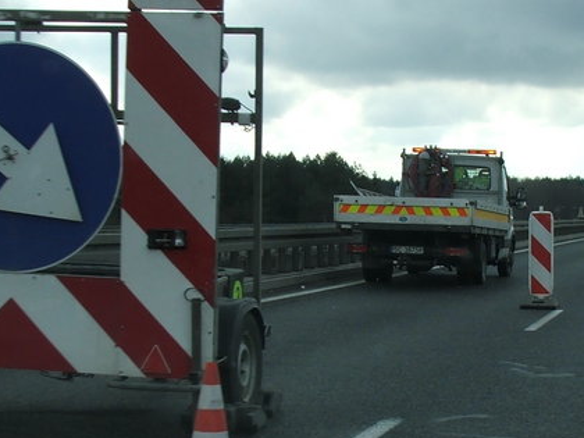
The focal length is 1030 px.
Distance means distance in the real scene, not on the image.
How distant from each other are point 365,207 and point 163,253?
41.4 feet

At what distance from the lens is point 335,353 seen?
32.8ft

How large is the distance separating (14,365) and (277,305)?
9.14 metres

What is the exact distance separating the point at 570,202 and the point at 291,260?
54.3 meters

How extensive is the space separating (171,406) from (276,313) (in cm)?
661

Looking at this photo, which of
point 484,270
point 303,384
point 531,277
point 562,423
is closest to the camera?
point 562,423

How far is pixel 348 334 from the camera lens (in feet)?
37.9

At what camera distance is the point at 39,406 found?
23.6ft

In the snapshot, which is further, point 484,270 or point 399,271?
point 399,271

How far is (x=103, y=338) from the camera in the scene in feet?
19.1

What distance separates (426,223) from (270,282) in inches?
115

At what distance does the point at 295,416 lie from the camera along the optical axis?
694 centimetres

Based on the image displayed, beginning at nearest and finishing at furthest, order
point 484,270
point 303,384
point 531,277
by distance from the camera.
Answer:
point 303,384 < point 531,277 < point 484,270

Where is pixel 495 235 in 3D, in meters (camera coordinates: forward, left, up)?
(20.45, -4.08, -0.34)

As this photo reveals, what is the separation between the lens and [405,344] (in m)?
10.8

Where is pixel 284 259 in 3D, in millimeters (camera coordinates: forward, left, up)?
(20002, 132, -773)

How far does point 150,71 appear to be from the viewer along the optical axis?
18.9 ft

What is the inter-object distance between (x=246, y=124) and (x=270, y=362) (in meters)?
3.57

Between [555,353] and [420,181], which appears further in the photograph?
[420,181]

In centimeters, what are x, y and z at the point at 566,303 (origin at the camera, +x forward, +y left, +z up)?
(1561, -423, -132)

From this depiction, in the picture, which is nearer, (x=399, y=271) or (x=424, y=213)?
(x=424, y=213)

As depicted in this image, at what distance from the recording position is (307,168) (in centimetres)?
4640

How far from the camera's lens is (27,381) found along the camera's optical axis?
8254mm
